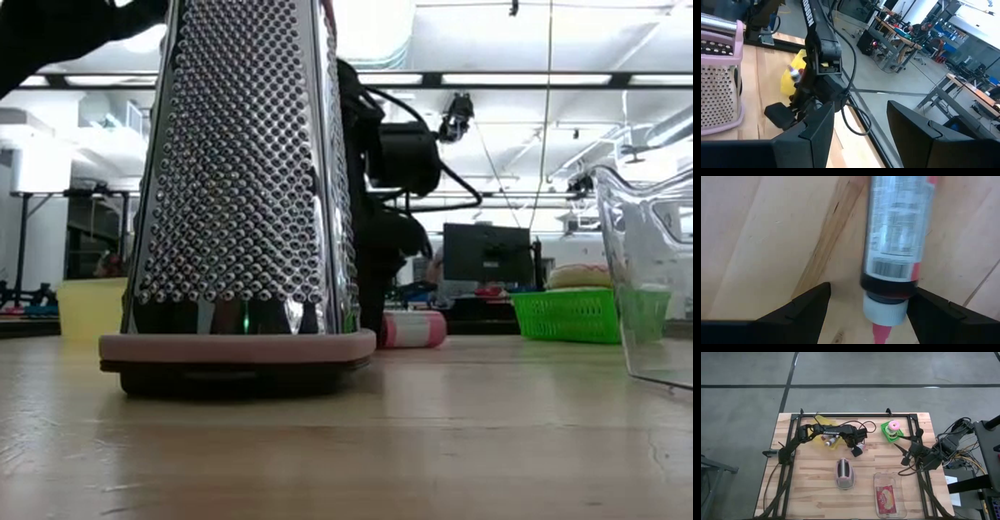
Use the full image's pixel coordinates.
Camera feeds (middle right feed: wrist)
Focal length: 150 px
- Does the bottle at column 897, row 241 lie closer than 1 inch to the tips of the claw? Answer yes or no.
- no
